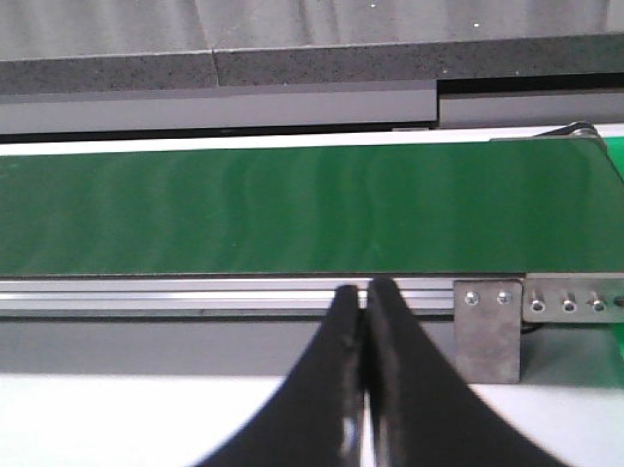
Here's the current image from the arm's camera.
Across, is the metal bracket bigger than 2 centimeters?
yes
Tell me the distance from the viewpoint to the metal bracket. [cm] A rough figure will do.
~29 centimeters
